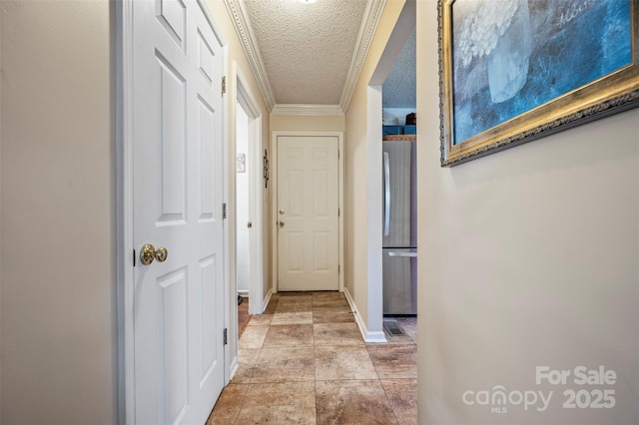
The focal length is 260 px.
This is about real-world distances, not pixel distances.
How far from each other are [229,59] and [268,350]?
6.90 feet

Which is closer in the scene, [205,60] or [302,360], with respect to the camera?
[205,60]

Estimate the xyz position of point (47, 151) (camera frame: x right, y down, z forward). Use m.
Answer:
(-0.56, -0.13, 0.54)

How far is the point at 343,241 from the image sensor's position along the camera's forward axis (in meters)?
3.55

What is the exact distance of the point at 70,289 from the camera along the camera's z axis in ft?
1.94

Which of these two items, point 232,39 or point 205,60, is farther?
point 232,39

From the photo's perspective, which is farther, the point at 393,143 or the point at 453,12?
the point at 393,143

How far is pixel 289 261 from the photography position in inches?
141

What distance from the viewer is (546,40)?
520mm

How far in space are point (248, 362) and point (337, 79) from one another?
2.72 metres

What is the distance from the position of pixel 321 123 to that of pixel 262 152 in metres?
1.05

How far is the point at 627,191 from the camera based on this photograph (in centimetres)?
41

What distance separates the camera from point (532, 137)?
56 cm

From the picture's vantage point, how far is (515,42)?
0.60 meters

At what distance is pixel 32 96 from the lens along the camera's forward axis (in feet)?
1.67

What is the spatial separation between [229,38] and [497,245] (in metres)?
1.91

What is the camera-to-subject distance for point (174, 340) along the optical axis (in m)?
1.04

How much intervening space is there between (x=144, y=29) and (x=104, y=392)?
3.49 ft

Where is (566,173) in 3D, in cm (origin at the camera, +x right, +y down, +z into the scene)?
(47, -7, 50)

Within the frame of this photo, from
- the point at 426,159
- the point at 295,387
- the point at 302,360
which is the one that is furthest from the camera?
the point at 302,360

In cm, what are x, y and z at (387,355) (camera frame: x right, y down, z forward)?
(51, 107, 197)

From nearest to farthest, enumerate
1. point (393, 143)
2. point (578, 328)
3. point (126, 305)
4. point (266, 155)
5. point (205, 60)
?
1. point (578, 328)
2. point (126, 305)
3. point (205, 60)
4. point (393, 143)
5. point (266, 155)

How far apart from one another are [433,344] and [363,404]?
2.36 ft
